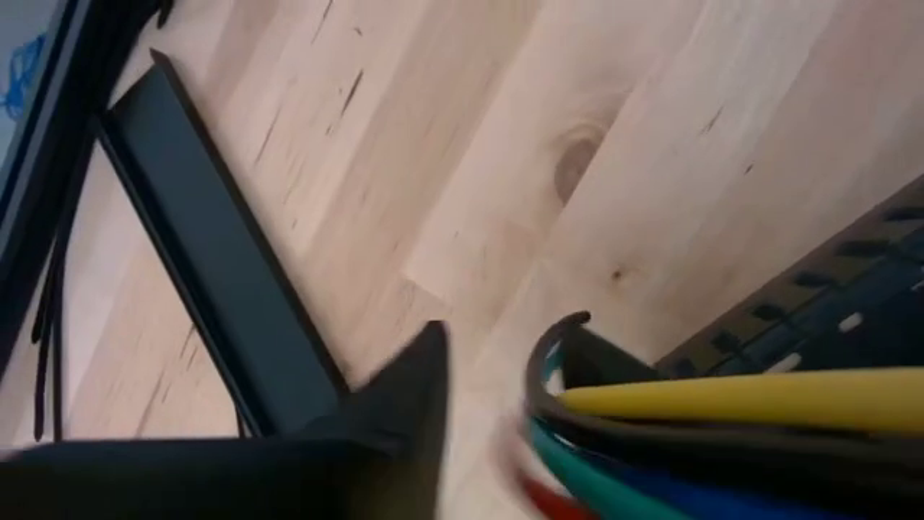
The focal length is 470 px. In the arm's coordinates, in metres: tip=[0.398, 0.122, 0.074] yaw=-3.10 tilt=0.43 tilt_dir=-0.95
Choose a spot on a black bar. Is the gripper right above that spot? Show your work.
Black bar: pixel (280, 374)
Where the gripper would land: (538, 316)
Offset right in the picture: about -0.113 m
Offset up in the picture: about -0.028 m
Picture right, in the arm's axes = (cos(yaw), sin(yaw)) = (cos(-3.10), sin(-3.10)) = (-0.999, -0.042)
Picture up, in the arm's axes = (-sin(yaw), cos(yaw)) = (0.042, -0.999)
Move = offset right * picture right + offset up * picture up = -0.113 * (-0.999, -0.042) + (-0.028) * (0.042, -0.999) = (0.112, 0.033) m
Target = tip + move = (0.398, 0.122) + (0.112, 0.033) = (0.510, 0.155) m
Distance to move = sqrt(0.112^2 + 0.033^2) = 0.117 m
Lined up (within 0.02 m)? 0.117 >= 0.02, so no
